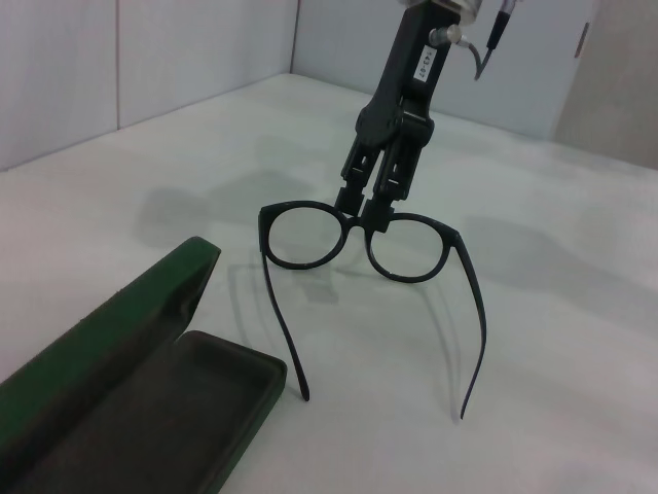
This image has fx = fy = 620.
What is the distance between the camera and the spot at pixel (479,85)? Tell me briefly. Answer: Estimated at 86.0 centimetres.
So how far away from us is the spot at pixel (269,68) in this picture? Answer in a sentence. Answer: The spot at pixel (269,68) sits about 89.8 centimetres away.
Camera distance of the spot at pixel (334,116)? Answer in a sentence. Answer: I'd say 80.7 centimetres.
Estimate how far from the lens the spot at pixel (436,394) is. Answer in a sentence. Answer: I'd say 37.1 centimetres.
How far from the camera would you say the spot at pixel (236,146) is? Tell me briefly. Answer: About 66.5 centimetres.
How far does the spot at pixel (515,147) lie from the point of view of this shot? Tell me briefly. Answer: Close to 80.9 centimetres.
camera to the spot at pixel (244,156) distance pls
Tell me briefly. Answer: Somewhere near 64.3 centimetres.
